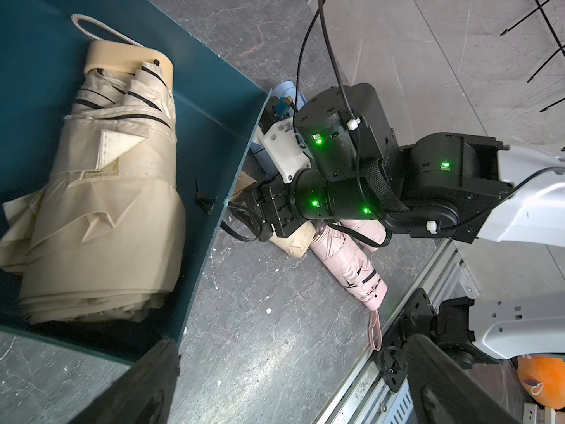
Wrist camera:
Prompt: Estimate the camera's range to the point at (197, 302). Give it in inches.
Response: 13.0 in

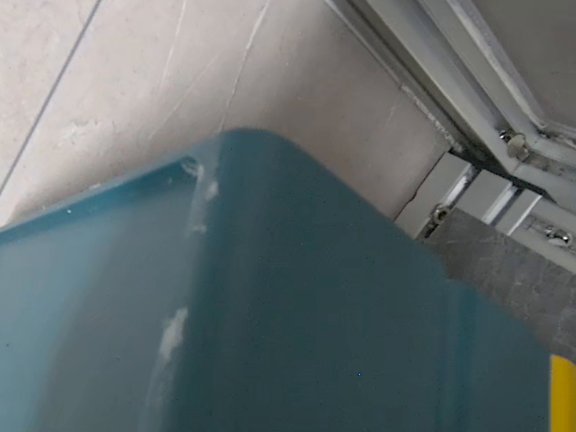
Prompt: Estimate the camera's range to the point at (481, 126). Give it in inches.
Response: 12.5 in

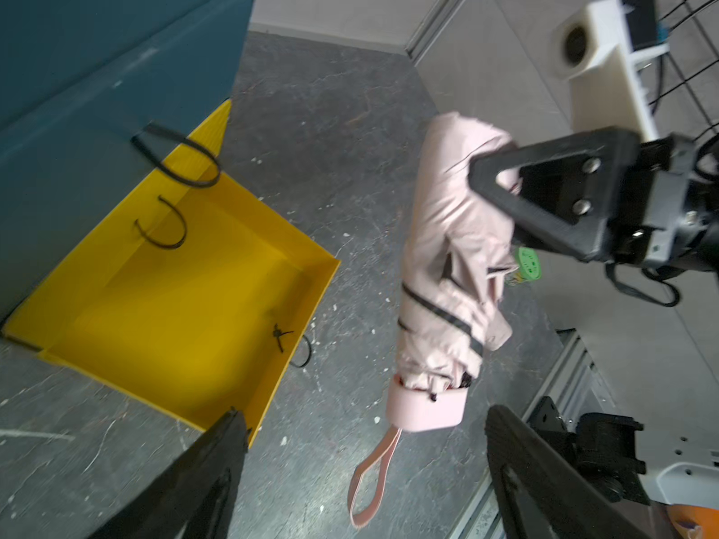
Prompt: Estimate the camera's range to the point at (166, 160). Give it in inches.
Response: 7.4 in

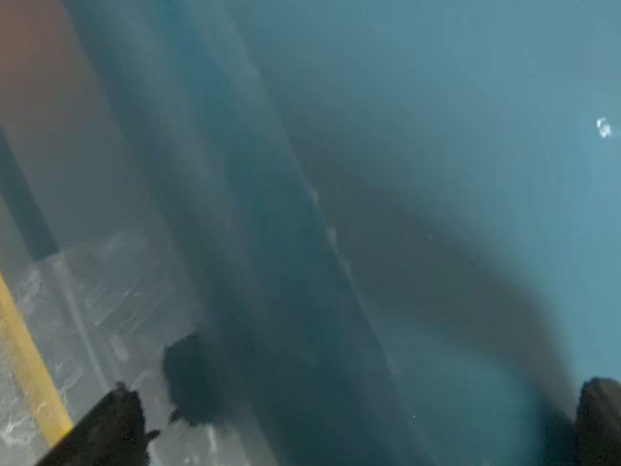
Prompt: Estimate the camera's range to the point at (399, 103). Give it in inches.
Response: 3.5 in

